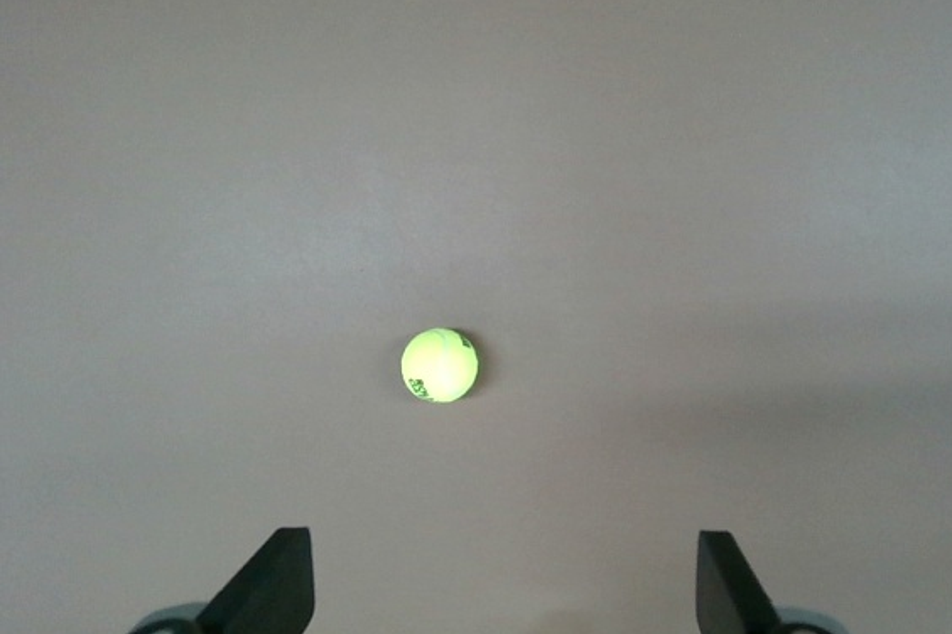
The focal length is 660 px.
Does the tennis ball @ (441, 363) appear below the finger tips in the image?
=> No
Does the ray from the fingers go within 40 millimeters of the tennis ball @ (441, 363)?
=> No
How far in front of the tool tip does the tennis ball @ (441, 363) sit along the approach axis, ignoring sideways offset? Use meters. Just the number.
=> 0.413
